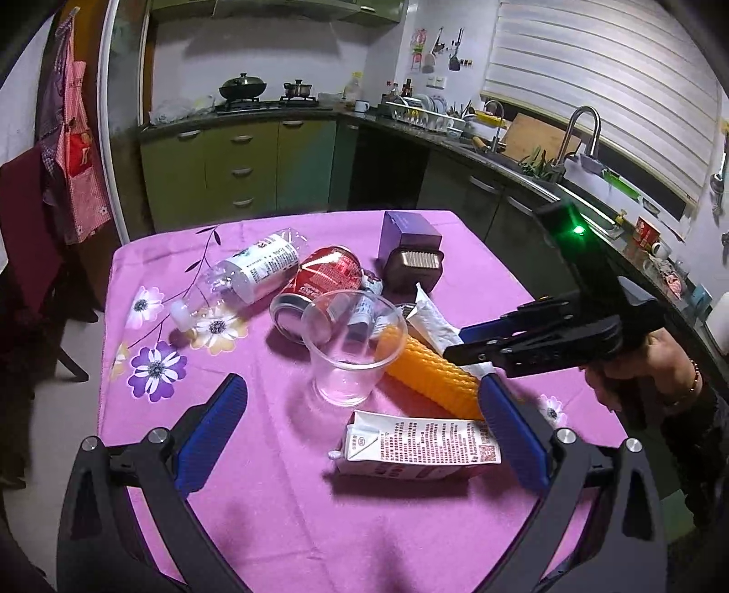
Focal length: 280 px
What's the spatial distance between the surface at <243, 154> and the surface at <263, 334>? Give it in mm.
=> around 1598mm
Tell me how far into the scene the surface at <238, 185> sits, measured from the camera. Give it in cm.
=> around 155.9cm
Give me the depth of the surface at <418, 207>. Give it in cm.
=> around 124.6cm
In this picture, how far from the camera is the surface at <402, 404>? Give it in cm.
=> around 24.7cm
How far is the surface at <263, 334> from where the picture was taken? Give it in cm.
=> around 28.1cm
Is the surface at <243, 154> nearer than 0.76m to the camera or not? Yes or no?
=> no
